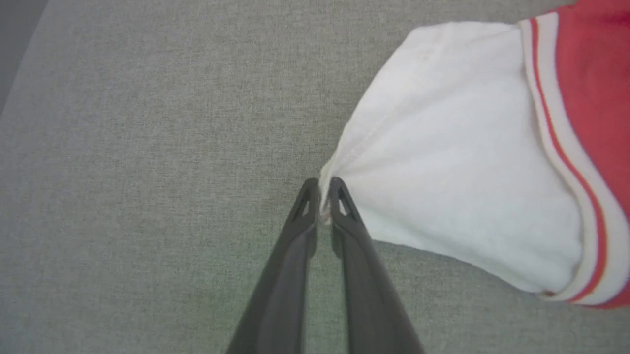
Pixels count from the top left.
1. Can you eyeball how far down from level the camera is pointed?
about 81 deg
